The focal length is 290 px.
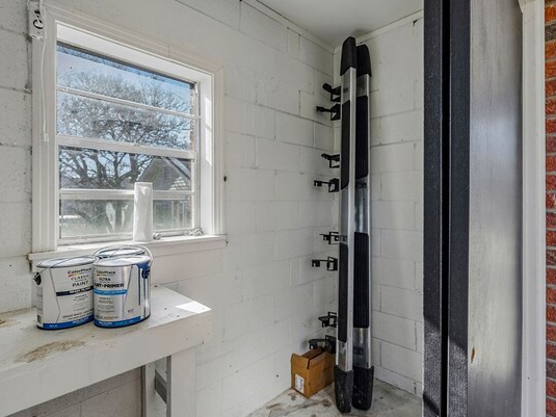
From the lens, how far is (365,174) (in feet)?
6.78

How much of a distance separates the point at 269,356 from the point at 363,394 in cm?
65

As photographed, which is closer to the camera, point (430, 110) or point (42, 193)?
point (430, 110)

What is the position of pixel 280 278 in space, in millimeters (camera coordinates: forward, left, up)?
(2076, -20, -492)

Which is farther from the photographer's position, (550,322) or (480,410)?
(550,322)

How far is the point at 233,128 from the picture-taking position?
5.93ft

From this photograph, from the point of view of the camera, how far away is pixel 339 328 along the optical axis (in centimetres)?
196

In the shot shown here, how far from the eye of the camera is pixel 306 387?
200cm

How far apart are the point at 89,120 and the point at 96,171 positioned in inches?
9.4

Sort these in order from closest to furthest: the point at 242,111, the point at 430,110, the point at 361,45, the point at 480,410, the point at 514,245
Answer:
the point at 430,110 → the point at 480,410 → the point at 514,245 → the point at 242,111 → the point at 361,45

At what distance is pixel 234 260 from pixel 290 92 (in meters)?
1.26

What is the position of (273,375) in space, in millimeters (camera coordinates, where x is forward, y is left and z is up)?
(2020, 24, -1150)

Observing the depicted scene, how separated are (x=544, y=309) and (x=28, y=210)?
7.38 feet

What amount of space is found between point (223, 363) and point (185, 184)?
1.08m

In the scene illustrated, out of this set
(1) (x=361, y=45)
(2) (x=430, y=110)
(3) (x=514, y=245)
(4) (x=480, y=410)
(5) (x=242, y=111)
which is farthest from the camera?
(1) (x=361, y=45)

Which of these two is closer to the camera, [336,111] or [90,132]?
[90,132]

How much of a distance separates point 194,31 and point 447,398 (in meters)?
1.87

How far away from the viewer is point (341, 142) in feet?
6.86

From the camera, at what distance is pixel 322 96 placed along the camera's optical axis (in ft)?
7.83

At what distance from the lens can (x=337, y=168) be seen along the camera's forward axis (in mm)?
2482

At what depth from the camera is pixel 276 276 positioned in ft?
6.75

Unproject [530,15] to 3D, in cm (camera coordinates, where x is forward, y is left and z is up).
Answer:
(133, -119, 91)

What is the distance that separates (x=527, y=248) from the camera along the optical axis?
4.30 ft
